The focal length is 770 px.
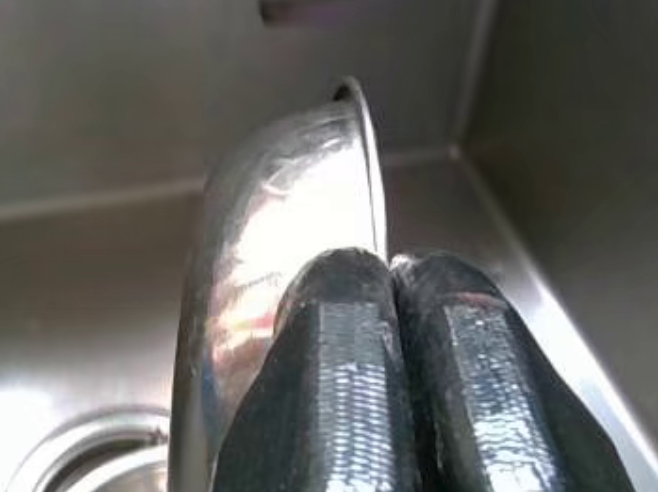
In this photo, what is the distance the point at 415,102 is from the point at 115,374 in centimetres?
25.4

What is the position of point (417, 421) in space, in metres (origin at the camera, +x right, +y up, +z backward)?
(0.008, -0.016, -0.069)

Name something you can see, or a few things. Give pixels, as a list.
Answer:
- steel bowl [270, 213]

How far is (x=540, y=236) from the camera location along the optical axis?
1.470 ft

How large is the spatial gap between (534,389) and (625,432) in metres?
0.364

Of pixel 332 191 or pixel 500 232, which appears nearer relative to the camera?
pixel 332 191

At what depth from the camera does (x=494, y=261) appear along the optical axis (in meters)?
0.469

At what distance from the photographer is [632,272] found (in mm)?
373

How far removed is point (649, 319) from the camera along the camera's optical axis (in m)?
0.368

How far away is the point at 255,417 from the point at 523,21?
15.92 inches

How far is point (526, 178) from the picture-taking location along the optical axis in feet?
1.475

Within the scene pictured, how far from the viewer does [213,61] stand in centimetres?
43.4

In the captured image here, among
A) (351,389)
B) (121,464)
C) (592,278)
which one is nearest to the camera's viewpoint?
(351,389)

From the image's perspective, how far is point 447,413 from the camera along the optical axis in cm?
6.5

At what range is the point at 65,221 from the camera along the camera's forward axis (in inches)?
18.55

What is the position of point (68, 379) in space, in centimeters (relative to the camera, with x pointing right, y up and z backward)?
(-13.9, -7.1, -40.4)

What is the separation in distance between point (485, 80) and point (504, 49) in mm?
31

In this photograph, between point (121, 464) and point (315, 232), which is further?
point (121, 464)
